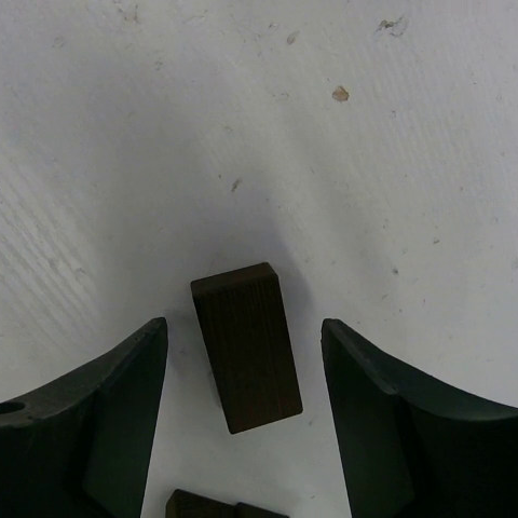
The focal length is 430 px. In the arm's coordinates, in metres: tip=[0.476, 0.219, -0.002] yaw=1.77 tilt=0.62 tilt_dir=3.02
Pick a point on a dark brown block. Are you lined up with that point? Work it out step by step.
Dark brown block: pixel (240, 310)
Where the gripper would land, going straight down: (248, 316)
Offset right in the image ~ -0.005 m
Offset up in the image ~ 0.007 m
Image right, in the arm's axes = (cos(yaw), sin(yaw)) = (cos(1.77), sin(1.77)) = (-0.198, 0.980)
Image up, in the arm's axes = (-sin(yaw), cos(yaw)) = (-0.980, -0.198)
Move = offset right * image right + offset up * image up = -0.005 * (-0.198, 0.980) + 0.007 * (-0.980, -0.198) = (-0.006, -0.006) m
New position = tip + move = (0.476, 0.219) + (-0.006, -0.006) = (0.470, 0.213) m
Length of the move = sqrt((-0.006)**2 + (-0.006)**2) = 0.008 m
Lined up (within 0.02 m)? 0.008 < 0.02, so yes
